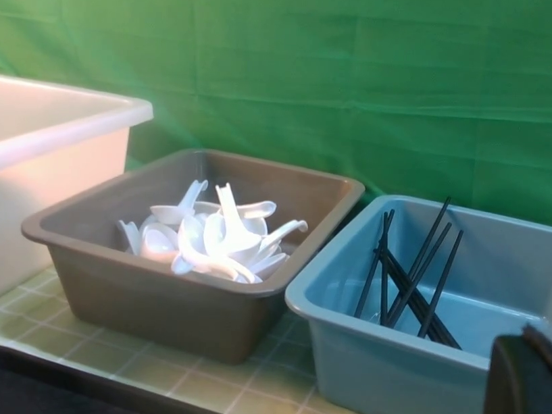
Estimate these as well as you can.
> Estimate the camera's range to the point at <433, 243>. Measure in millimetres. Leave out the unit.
616
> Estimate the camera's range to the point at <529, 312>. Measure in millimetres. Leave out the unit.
599
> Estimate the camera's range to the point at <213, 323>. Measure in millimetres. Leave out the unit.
459
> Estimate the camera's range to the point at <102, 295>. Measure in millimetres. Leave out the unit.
494
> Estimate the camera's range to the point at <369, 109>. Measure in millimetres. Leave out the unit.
659
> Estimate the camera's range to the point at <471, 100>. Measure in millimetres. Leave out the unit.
615
